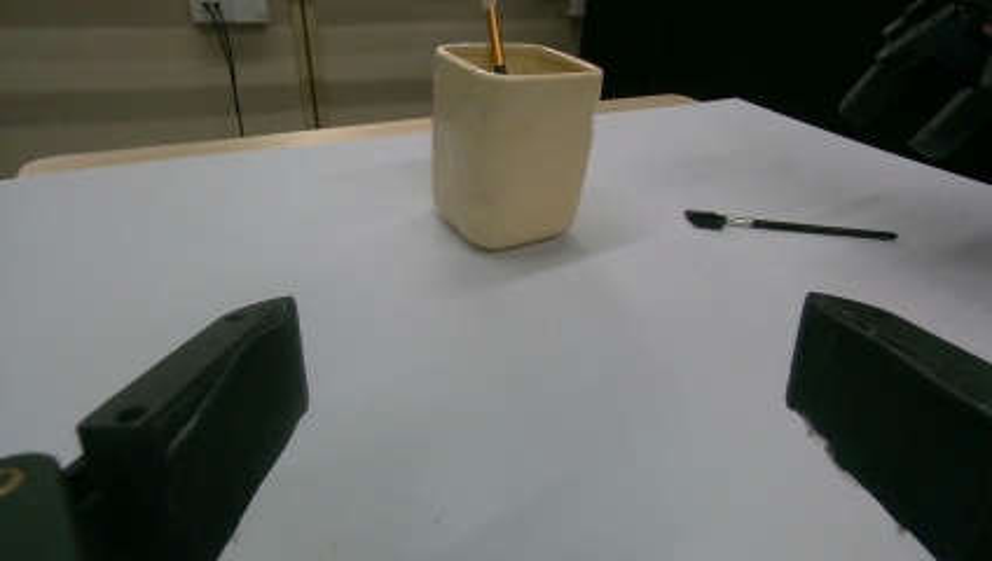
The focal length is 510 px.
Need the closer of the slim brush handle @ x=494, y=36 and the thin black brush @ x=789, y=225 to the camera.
The slim brush handle is nearer.

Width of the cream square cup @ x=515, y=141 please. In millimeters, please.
Something like 98 mm.

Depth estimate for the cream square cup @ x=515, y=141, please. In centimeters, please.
27.7 cm or so.

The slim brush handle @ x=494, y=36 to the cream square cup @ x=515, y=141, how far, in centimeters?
My estimate is 8.9 cm.

